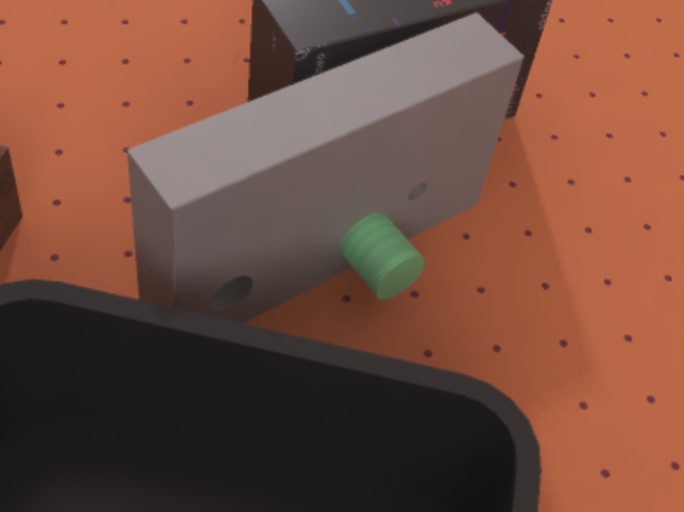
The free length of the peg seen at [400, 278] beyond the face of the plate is 2.4cm.
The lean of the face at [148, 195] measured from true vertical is 1 deg.
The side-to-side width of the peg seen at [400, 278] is 2.3cm.
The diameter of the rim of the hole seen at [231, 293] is 1.8cm.
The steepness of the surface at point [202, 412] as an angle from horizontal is 90 deg.
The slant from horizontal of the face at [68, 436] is 0 deg.
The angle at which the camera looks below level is 53 deg.
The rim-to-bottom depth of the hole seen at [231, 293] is 0.7cm.
